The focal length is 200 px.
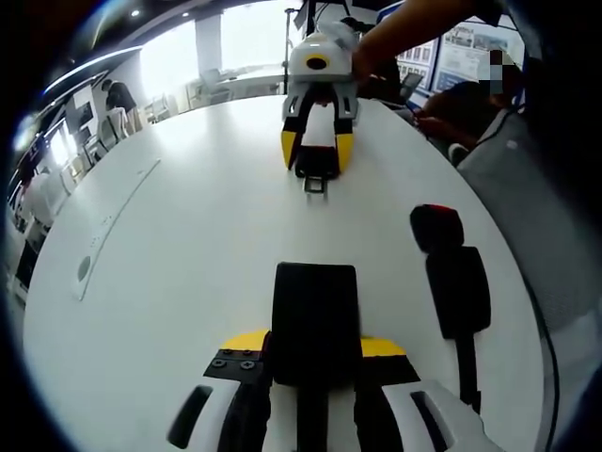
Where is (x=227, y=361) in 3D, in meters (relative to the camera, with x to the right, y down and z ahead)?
(-0.037, 0.053, 0.072)

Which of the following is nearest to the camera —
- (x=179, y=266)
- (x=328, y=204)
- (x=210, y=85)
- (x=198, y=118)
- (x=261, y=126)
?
(x=179, y=266)

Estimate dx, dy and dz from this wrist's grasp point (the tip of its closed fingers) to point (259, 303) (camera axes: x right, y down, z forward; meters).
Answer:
(-0.043, -0.011, 0.028)

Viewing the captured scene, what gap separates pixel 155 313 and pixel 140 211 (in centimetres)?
16.8

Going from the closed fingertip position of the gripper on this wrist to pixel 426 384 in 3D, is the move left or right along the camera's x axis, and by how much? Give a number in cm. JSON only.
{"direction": "right", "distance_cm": 4.0}

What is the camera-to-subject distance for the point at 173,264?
16.0cm

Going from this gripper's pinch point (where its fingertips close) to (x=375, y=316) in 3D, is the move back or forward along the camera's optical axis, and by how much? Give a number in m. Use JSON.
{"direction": "forward", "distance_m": 0.022}

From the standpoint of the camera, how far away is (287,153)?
0.226m

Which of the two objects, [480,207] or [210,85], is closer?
[480,207]

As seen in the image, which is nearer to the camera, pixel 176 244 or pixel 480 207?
pixel 176 244

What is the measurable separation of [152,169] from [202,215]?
0.728ft

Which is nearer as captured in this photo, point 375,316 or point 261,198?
point 375,316

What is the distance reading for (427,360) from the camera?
11.4 cm

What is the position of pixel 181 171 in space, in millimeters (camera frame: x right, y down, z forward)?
(-208, -111, 257)

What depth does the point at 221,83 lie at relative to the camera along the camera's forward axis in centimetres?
135.6

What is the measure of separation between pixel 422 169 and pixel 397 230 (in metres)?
0.162

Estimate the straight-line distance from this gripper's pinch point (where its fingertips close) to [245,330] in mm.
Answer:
53

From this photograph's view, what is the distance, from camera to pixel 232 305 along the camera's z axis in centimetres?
14.1

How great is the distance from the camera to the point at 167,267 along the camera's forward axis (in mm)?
157

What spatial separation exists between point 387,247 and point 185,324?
0.189 m

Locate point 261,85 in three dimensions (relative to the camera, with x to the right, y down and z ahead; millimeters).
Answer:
(-477, -1502, 1444)

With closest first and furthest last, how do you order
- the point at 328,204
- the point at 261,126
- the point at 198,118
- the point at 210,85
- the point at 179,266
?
1. the point at 179,266
2. the point at 328,204
3. the point at 261,126
4. the point at 198,118
5. the point at 210,85

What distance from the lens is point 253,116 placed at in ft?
1.320

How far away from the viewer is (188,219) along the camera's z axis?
0.194 meters

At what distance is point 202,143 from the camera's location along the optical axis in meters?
0.318

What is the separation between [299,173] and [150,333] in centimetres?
23.1

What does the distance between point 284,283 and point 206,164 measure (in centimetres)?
25.4
